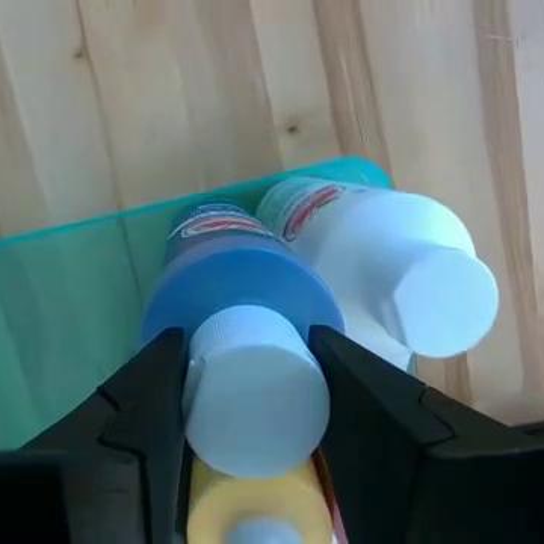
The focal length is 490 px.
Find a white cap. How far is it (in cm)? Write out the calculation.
Position in the image: (254, 395)
Opposite edges: (256, 306), (256, 476)
Apparent size = 476 − 306 = 170 px
True size ≈ 3.3 cm
Distance from the camera = focal length × true size ÷ apparent size = 490 × 3.3 ÷ 170 = 9.5 cm
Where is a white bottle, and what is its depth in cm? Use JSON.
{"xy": [383, 241], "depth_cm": 13.6}
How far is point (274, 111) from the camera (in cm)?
26.5
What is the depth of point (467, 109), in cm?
26.4
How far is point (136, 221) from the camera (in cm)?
27.7
